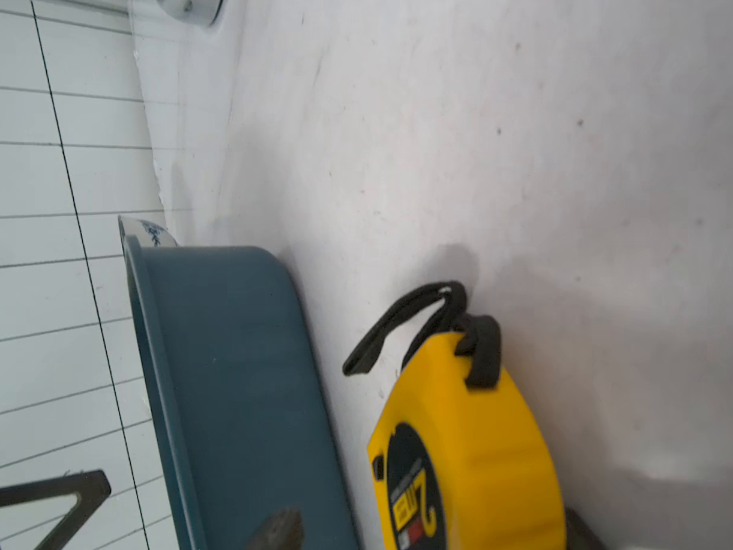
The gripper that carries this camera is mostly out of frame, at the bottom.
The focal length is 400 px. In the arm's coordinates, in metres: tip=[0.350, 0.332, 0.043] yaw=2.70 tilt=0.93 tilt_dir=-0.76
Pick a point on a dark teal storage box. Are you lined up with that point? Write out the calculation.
Dark teal storage box: at (236, 377)
Spot straight below the gripper: (425, 531)
Gap right in the picture ≈ -0.106 m
Gap up in the picture ≈ 0.006 m
Picture right, in the arm's axes = (cos(yaw), sin(yaw)) = (cos(2.70), sin(2.70)) = (-0.904, 0.427)
Picture up, in the arm's axes = (-sin(yaw), cos(yaw)) = (-0.427, -0.904)
Move = gap right * picture right + gap up * picture up = -0.106 * (-0.904, 0.427) + 0.006 * (-0.427, -0.904) = (0.093, -0.051) m
Goal = tip + move = (0.350, 0.332) + (0.093, -0.051) = (0.443, 0.281) m
Length of the move = sqrt(0.093^2 + (-0.051)^2) = 0.106 m
Lined up (within 0.02 m)? 0.106 >= 0.02, so no
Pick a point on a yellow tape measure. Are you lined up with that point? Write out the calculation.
Yellow tape measure: at (473, 483)
Spot straight below the gripper: (425, 531)
Gap right in the picture ≈ 0.015 m
Gap up in the picture ≈ 0.022 m
Picture right, in the arm's axes = (cos(yaw), sin(yaw)) = (cos(2.70), sin(2.70)) = (-0.904, 0.427)
Picture up, in the arm's axes = (-sin(yaw), cos(yaw)) = (-0.427, -0.904)
Move = gap right * picture right + gap up * picture up = 0.015 * (-0.904, 0.427) + 0.022 * (-0.427, -0.904) = (-0.023, -0.013) m
Goal = tip + move = (0.350, 0.332) + (-0.023, -0.013) = (0.327, 0.319) m
Length of the move = sqrt((-0.023)^2 + (-0.013)^2) = 0.026 m
Lined up (within 0.02 m)? 0.026 >= 0.02, so no
